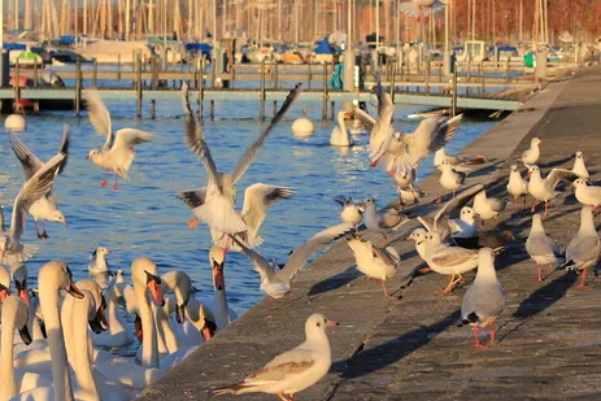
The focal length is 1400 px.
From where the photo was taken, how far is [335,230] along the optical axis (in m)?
10.7

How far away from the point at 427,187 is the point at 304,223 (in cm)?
440

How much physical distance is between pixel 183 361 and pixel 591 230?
11.3 feet

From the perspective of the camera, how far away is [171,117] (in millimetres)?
49345

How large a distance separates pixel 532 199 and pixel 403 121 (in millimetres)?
32769

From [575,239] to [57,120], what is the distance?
3977 centimetres

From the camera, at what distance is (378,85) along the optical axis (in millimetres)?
18456

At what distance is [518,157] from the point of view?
751 inches

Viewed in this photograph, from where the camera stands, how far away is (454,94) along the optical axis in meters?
42.9

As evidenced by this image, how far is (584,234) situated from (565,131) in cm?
1391

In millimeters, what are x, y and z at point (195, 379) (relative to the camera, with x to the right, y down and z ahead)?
(-553, 942, 7399)

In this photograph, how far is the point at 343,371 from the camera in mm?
7307

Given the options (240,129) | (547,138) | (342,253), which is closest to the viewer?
(342,253)

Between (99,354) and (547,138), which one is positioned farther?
(547,138)

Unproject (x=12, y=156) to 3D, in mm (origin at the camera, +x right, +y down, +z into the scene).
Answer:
(-7378, -1130, 36070)

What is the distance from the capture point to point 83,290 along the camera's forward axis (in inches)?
425

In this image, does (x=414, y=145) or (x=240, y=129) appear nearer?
(x=414, y=145)

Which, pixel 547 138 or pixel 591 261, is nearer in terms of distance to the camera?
pixel 591 261

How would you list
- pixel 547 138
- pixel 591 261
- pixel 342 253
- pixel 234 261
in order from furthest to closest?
pixel 547 138 > pixel 234 261 > pixel 342 253 > pixel 591 261

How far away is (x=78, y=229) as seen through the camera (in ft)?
71.9

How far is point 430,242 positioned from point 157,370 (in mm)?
2169

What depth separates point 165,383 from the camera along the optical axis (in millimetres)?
7350

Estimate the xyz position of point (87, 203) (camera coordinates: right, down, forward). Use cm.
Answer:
(-386, 5, 2554)
